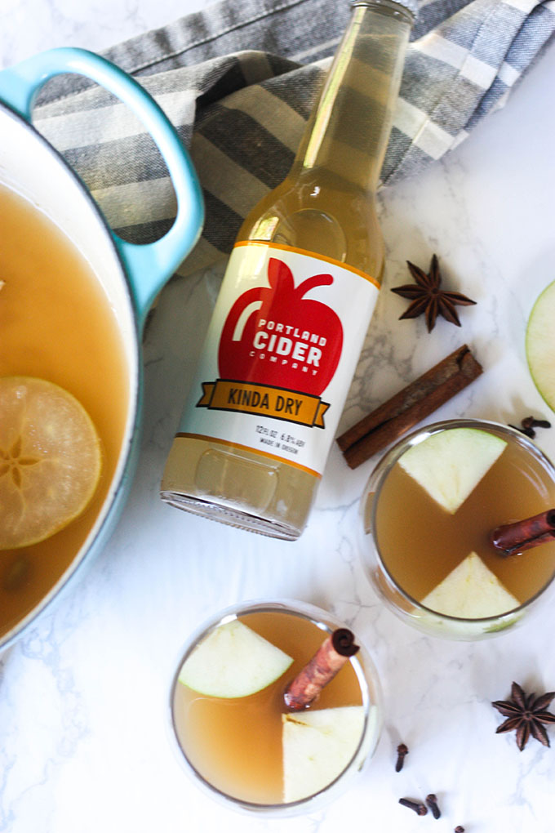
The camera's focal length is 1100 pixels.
- the clear glass tumbler at pixel (237, 714) measured width: 8.5 cm
- the green apple slice at pixel (233, 662) width: 3.0 cm
- the bottle label at pixel (281, 353) width (real): 7.4 cm
- the star anise pod at pixel (430, 296) grasp width: 3.3 cm
- length estimate for the green apple slice at pixel (233, 662): 4.5 cm
